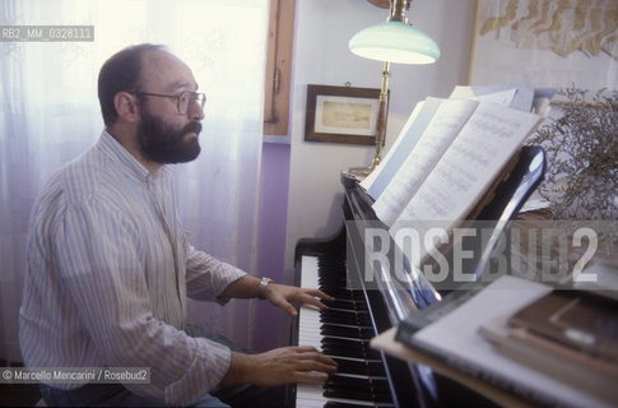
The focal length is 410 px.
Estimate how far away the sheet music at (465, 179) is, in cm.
79.0
